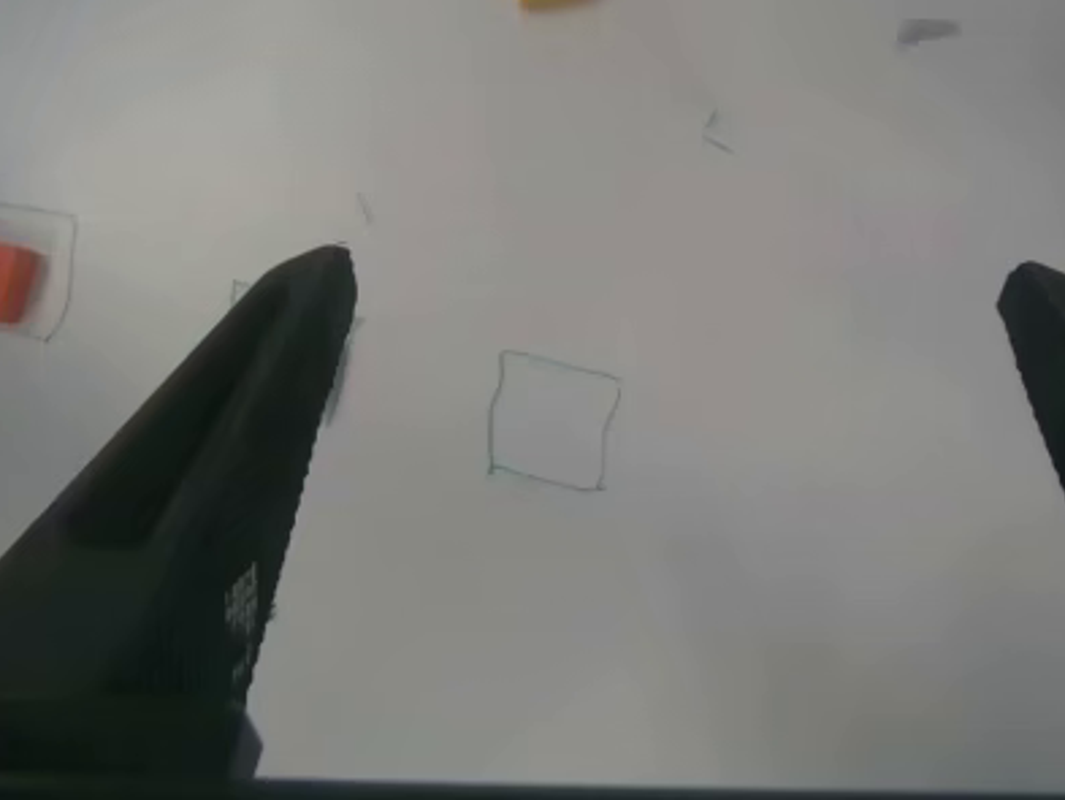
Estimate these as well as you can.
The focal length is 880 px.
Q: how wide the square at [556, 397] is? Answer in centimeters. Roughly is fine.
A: 5 cm
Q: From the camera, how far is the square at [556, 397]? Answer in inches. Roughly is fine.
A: 14 in
